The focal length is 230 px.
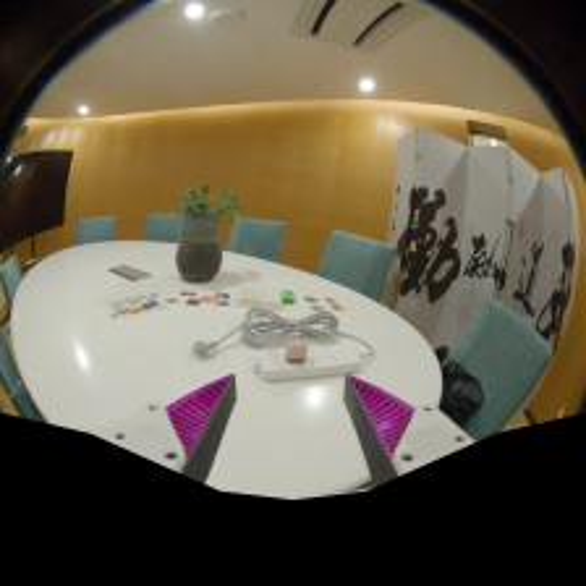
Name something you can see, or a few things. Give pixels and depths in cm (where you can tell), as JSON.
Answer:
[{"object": "dark phone", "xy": [126, 273], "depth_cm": 85.7}, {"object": "potted plant", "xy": [202, 236], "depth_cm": 80.9}, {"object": "white oval table", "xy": [158, 354], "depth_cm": 43.3}, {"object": "grey cable", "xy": [270, 330]}, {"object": "white power strip", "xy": [296, 364], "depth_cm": 44.7}]

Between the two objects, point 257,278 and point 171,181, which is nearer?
point 257,278

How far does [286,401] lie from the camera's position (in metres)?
0.386

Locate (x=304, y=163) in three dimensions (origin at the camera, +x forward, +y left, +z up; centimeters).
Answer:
(256.2, -14.4, 162.0)

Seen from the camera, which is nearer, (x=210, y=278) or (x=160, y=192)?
(x=210, y=278)

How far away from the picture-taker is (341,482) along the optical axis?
9.08 inches

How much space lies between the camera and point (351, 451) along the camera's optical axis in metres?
0.288

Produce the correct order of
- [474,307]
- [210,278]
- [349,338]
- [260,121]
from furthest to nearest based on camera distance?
[260,121] → [474,307] → [210,278] → [349,338]

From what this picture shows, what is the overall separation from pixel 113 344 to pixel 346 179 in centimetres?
271.7

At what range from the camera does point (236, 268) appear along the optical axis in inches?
45.65

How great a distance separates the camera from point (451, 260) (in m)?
1.312

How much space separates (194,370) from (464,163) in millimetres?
1853

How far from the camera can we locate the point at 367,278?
1.342m

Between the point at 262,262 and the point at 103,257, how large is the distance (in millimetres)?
1064

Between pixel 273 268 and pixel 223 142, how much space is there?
2661 mm

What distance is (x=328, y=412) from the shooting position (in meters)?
0.370

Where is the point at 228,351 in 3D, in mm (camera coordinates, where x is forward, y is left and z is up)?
(500, 148, -137)

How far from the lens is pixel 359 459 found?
0.893 feet
